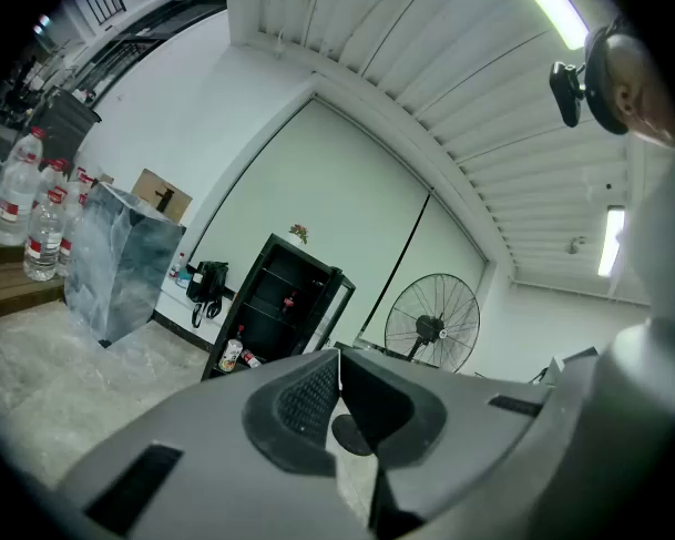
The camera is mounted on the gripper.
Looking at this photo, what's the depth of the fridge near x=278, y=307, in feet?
about 3.4 feet

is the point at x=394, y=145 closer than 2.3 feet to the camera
no

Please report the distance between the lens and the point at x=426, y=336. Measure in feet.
about 3.4 feet

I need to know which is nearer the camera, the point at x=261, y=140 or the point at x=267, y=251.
the point at x=267, y=251

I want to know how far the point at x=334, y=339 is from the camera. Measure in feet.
about 5.0 feet

